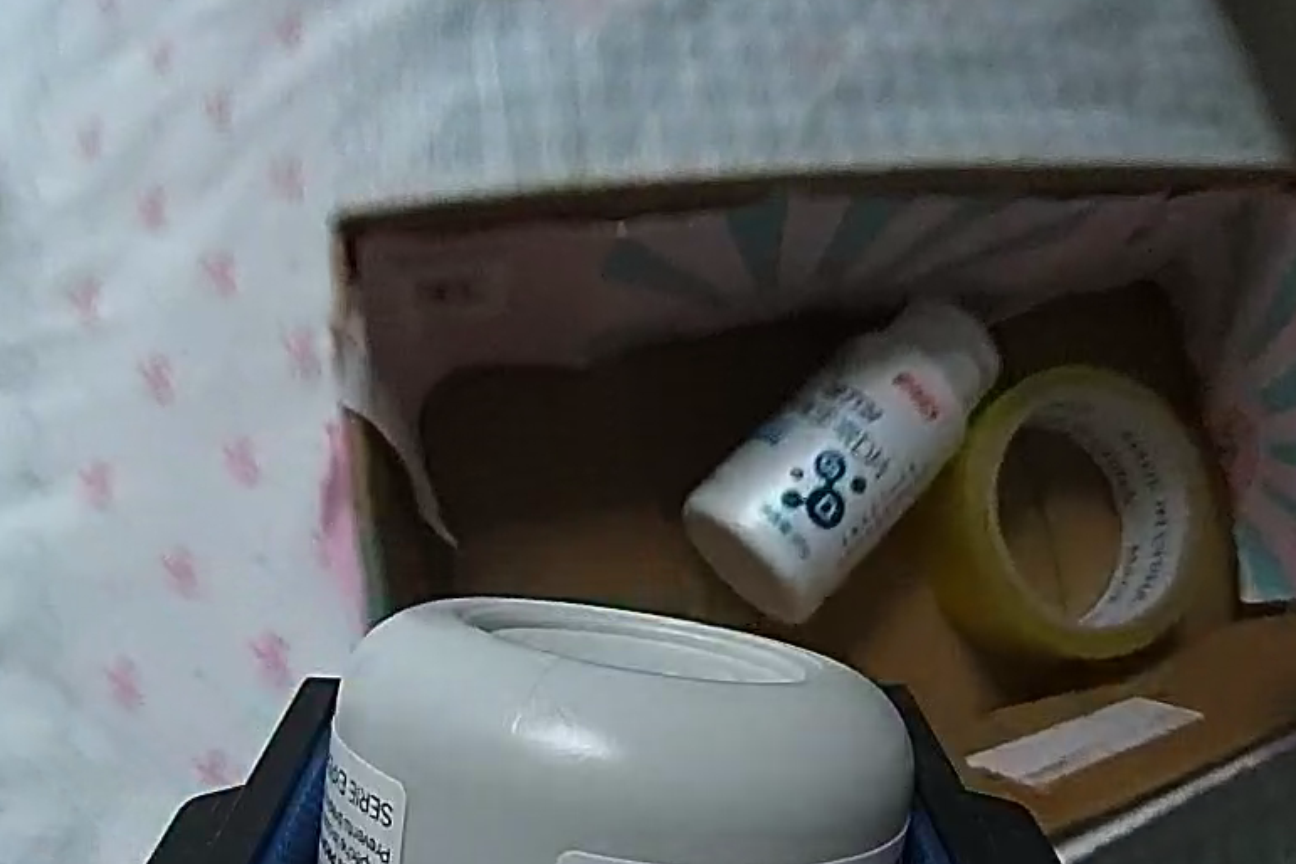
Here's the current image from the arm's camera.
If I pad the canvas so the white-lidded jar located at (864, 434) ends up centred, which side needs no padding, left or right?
Left.
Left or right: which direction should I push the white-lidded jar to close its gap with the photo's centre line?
Left.
